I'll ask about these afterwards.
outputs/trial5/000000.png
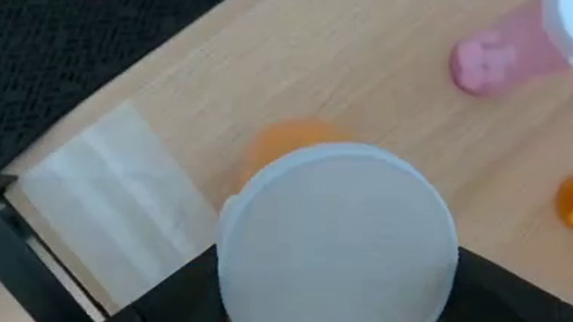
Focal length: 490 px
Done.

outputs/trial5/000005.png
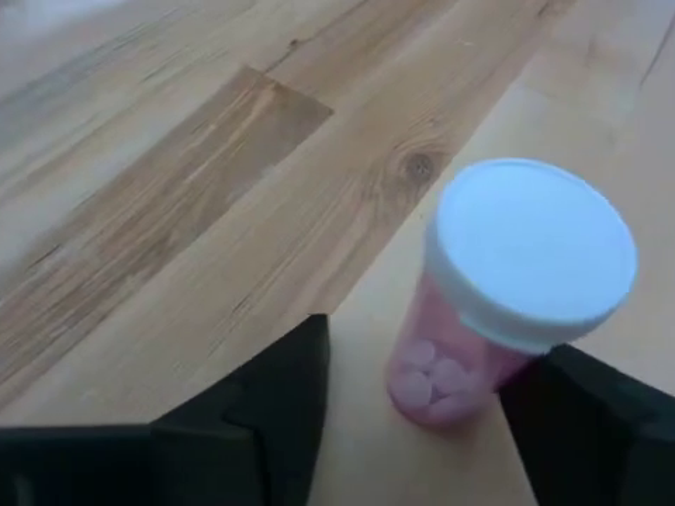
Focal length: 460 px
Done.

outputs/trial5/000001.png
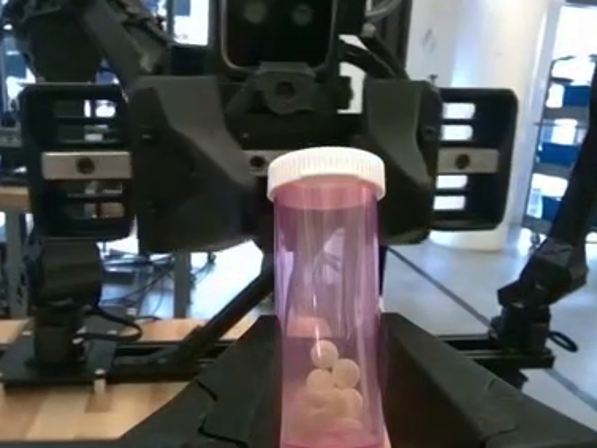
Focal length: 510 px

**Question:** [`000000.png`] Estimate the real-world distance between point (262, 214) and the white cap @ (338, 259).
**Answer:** 1.6 centimetres

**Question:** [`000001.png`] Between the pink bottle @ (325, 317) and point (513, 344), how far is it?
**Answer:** 67.7 centimetres

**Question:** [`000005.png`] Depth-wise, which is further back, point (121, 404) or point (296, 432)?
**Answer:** point (121, 404)

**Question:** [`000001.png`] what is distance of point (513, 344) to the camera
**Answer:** 70.0 centimetres

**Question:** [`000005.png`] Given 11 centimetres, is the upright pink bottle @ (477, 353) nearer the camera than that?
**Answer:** yes

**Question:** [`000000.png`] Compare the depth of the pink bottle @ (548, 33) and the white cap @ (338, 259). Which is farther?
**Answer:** the pink bottle

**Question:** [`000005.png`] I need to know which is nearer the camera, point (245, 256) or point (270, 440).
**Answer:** point (270, 440)

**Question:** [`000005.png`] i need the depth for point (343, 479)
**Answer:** 9.6 centimetres

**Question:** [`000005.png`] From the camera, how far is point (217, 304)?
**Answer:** 11.8 centimetres

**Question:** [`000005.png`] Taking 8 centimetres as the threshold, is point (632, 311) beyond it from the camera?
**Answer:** yes

